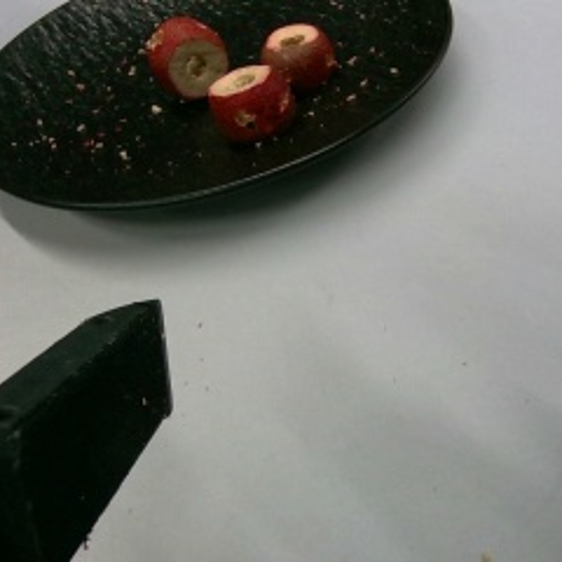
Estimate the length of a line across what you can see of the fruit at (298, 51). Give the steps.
Actual size ≈ 2.9 cm
Edges: (274, 31), (328, 76)
Size in pixels = √((328 - 274)² + (76 - 31)²) = 70 px
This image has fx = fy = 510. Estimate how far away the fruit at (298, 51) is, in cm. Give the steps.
Distance = focal length × actual size / size in pixels = 510 × 2.9 / 70 = 21.1 cm
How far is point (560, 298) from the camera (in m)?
0.145
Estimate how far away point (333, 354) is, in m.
0.143
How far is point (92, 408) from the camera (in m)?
0.068
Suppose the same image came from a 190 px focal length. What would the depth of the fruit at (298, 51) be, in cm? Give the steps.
Distance = focal length × actual size / size in pixels = 190 × 2.9 / 70 = 7.9 cm
